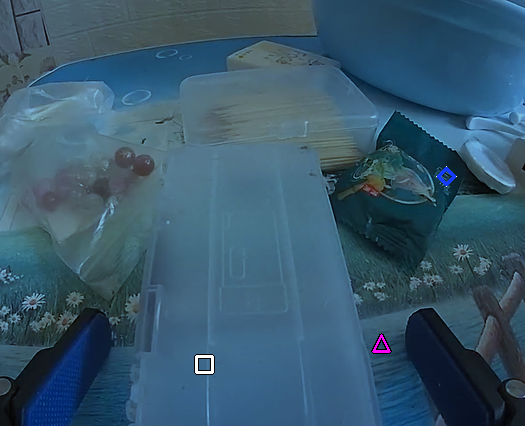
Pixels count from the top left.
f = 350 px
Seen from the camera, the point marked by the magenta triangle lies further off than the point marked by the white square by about 3.3 centimetres.
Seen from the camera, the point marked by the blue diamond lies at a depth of 16.3 centimetres.
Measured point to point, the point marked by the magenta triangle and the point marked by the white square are 6.5 centimetres apart.
